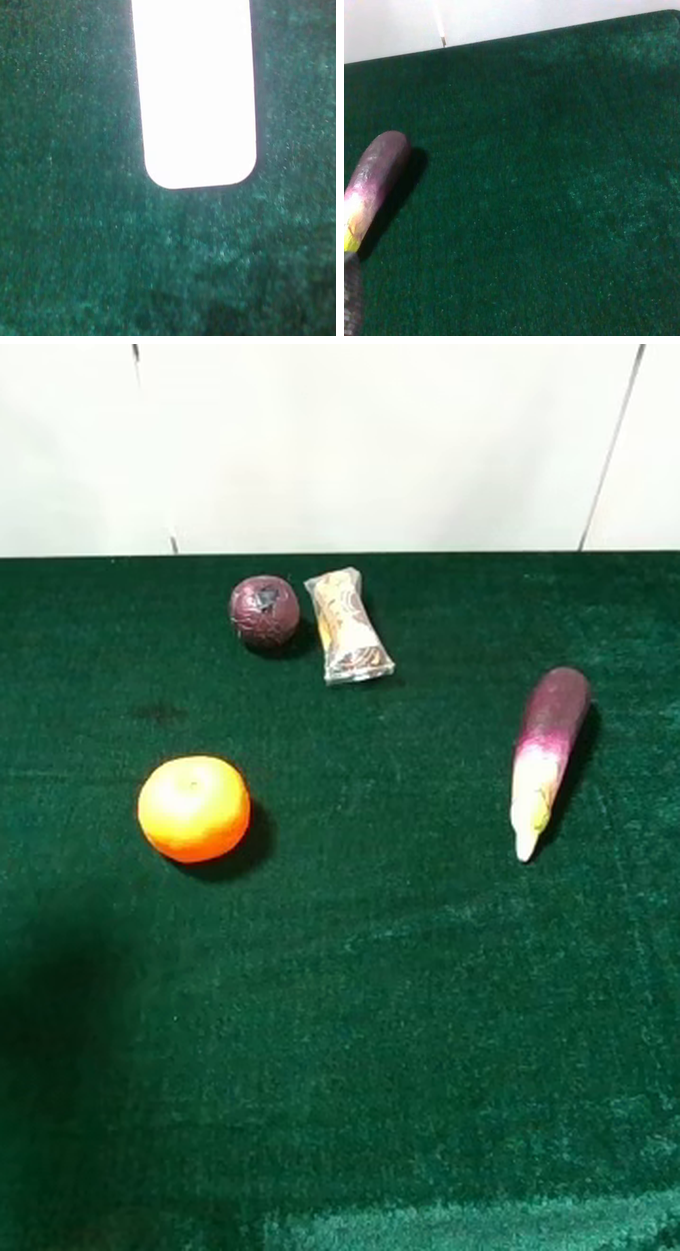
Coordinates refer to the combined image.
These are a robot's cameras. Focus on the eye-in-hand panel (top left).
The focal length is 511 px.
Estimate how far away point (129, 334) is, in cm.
31.8
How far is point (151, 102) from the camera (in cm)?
29.9
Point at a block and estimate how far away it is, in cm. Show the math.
Location: (196, 80)
Opposite edges: (138, 85), (253, 77)
Size in the image = sqrt((253 - 138)^2 + (85 - 77)^2) = 115 px
Physical size: about 6.7 cm
Depth = focal length * physical size / size in the image = 511 * 6.7 / 115 = 29.8 cm
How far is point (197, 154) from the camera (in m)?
0.30
